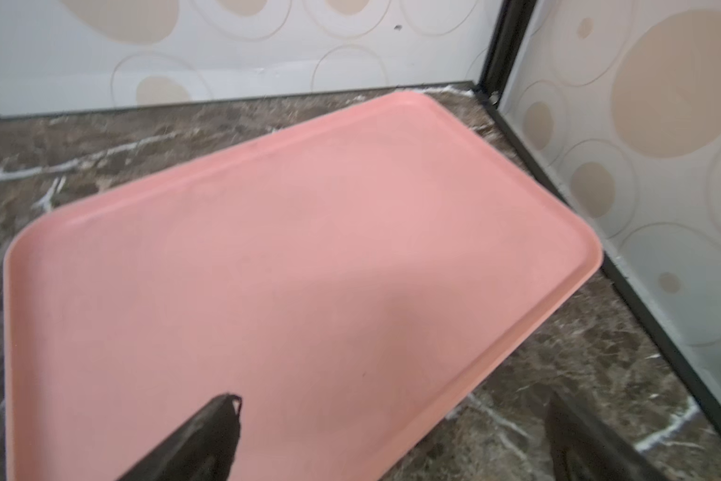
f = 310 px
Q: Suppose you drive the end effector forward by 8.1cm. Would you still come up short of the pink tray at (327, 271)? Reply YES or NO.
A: YES
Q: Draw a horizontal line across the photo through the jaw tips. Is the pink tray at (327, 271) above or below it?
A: above
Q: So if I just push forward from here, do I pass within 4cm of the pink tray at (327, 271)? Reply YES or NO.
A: NO
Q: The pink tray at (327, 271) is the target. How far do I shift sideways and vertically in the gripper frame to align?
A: left by 4.6cm, then down by 4.8cm
